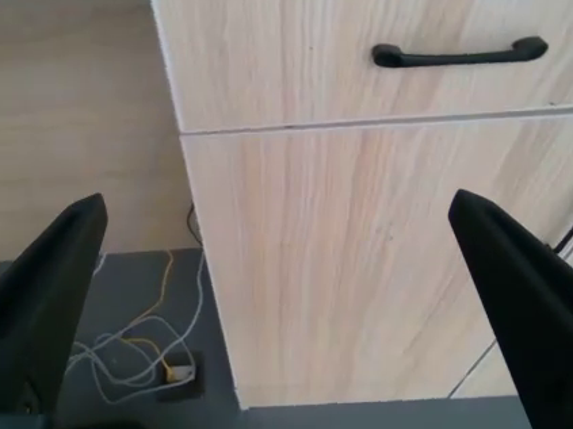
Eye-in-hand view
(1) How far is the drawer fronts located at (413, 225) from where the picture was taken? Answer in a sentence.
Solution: I'd say 53.4 centimetres.
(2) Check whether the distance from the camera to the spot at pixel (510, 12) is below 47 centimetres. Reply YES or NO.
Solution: YES
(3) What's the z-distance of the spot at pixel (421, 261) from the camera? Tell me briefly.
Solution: About 60.0 centimetres from the camera.
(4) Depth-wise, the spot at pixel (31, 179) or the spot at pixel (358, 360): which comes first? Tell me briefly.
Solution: The spot at pixel (358, 360), by the look of it.
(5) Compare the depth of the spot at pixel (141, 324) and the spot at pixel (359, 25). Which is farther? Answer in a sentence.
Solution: The spot at pixel (141, 324) is farther.
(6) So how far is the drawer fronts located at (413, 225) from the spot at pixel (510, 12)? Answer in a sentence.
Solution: It comes to 25.2 centimetres.
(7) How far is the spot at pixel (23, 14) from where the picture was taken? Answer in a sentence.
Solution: It's about 80.1 centimetres away.
